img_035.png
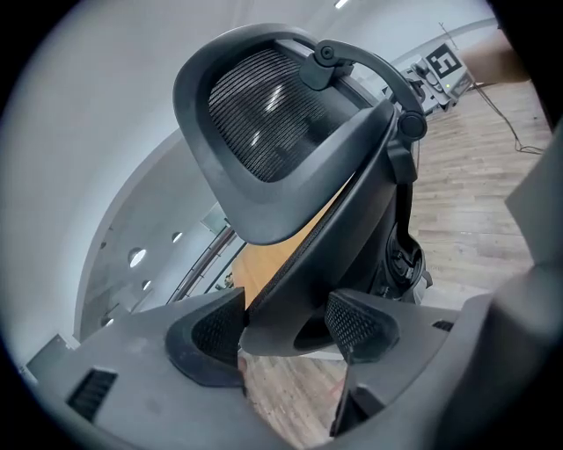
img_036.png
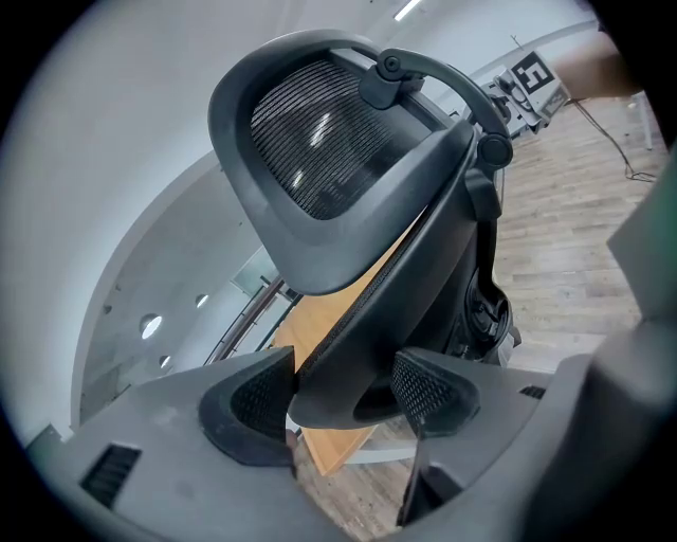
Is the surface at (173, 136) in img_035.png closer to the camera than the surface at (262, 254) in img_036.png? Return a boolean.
True
